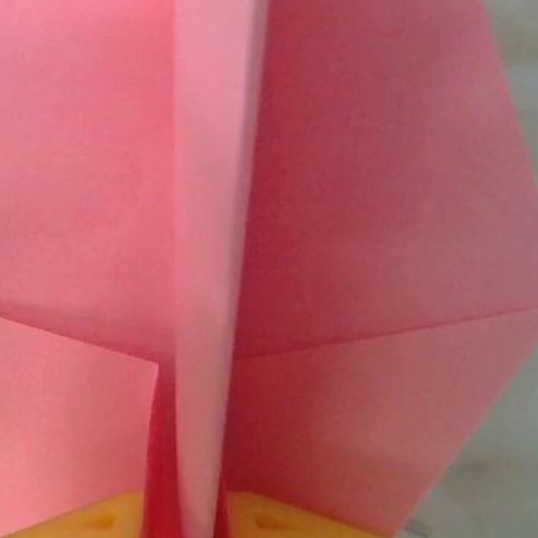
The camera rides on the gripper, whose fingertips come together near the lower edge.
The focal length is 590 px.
To face the pink paper located at [51, 172] head-on, the arm should shift in its camera frame up.
To line the gripper up with the pink paper located at [51, 172], it needs to move 2.4 centimetres left.
Along the tool axis, the pink paper located at [51, 172] sits beyond the tool tip by 3.6 centimetres.
